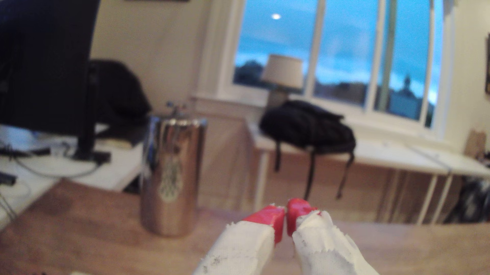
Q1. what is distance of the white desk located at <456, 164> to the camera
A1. roughly 57.4 inches

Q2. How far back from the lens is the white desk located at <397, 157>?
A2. roughly 54.7 inches

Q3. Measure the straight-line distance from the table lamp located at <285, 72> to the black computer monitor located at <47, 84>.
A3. roughly 40.8 inches

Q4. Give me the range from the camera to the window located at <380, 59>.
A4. roughly 68.3 inches

